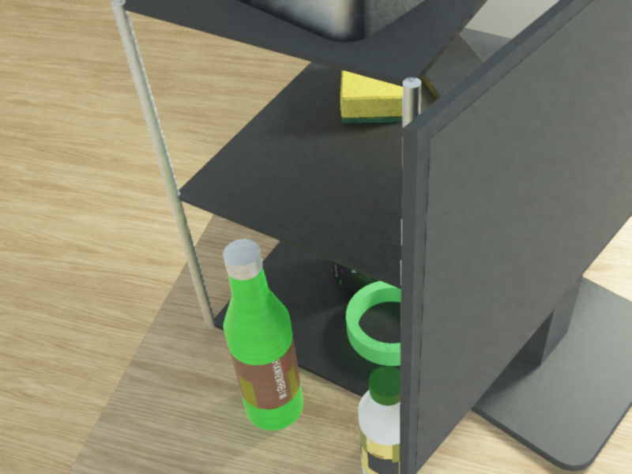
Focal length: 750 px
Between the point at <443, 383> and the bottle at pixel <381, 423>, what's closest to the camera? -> point at <443, 383>
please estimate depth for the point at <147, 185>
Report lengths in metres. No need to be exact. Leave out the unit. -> 2.00
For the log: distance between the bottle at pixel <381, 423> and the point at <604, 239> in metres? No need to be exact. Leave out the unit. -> 0.27
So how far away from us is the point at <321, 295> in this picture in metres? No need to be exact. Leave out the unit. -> 0.86
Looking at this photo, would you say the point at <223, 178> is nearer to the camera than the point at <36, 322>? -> yes
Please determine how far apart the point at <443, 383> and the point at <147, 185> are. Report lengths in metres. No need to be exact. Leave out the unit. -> 1.61
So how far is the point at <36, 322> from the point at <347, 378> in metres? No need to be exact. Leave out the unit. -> 1.14
